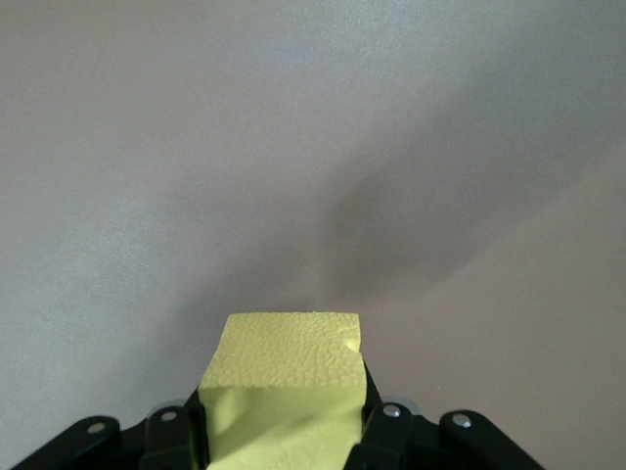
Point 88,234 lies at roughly 251 mm from the camera.
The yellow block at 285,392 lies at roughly 119 mm from the camera.
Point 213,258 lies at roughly 257 mm from the camera.
